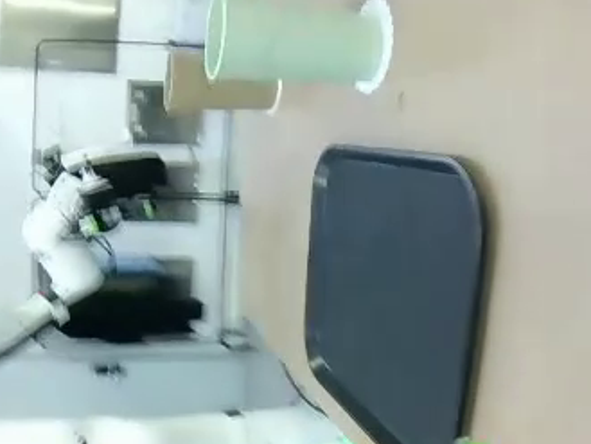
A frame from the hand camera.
Prompt: How much distance separates the camera from the point at (212,49)?
Response: Roughly 61.5 cm

Prompt: Tell me the distance from the viewpoint to the point at (518,79).
Response: Roughly 40.9 cm

Prompt: i need the depth for the point at (241,405)
Response: Roughly 444.6 cm

Prompt: The point at (500,51) is less than 20 cm from camera, true? Write 1 for yes and 0 for no.
Response: 0

Prompt: Estimate the camera's range to the point at (387,78).
Response: Roughly 59.6 cm

Prompt: How far is the point at (441,96) from the point at (500,51)?
Response: Roughly 8.5 cm

